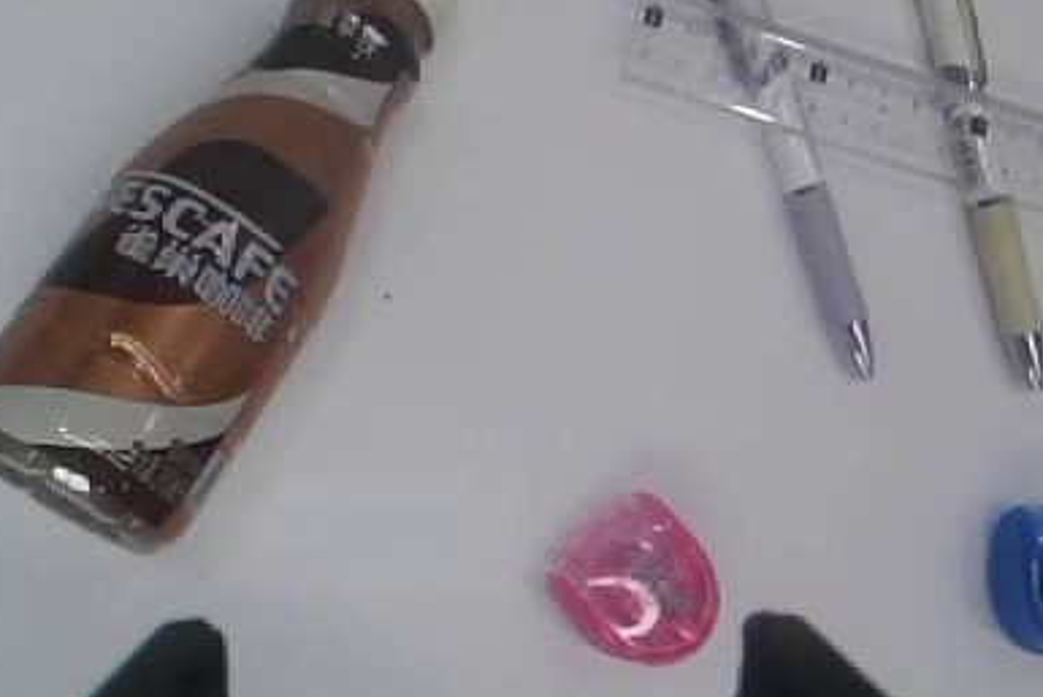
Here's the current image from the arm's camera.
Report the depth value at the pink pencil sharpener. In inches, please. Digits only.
13.4
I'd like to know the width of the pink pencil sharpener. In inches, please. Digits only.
1.5
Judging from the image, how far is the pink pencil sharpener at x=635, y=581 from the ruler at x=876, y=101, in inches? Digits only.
6.1
